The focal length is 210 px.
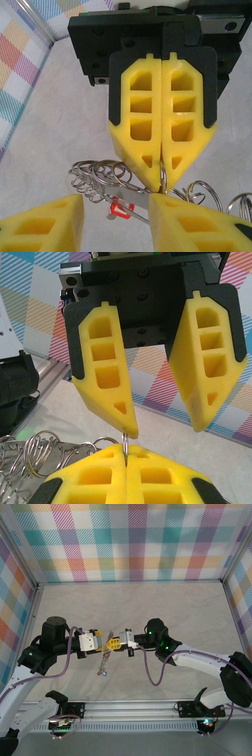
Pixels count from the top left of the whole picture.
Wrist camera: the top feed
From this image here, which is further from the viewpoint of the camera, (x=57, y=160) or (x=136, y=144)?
(x=57, y=160)

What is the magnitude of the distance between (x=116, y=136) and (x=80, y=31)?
62mm

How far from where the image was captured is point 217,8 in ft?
0.369

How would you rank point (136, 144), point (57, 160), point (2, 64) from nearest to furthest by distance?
point (136, 144) → point (57, 160) → point (2, 64)

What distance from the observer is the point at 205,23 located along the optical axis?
116mm

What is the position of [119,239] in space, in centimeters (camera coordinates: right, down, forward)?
(-1.0, 19.3, 34.7)

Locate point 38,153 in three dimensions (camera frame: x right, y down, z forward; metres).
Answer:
(-0.235, 0.076, 0.541)

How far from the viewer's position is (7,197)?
19.90 inches

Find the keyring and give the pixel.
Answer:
[164, 178]

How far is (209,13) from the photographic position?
11.5cm

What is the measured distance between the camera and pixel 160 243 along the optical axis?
0.074m

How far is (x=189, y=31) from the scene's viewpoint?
10.3cm

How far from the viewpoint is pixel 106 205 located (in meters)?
0.391

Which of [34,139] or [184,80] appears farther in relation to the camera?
[34,139]

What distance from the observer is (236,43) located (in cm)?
12.8

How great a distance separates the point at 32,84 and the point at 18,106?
0.373 feet

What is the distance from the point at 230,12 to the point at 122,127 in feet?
0.287

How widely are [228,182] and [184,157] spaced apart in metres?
0.278
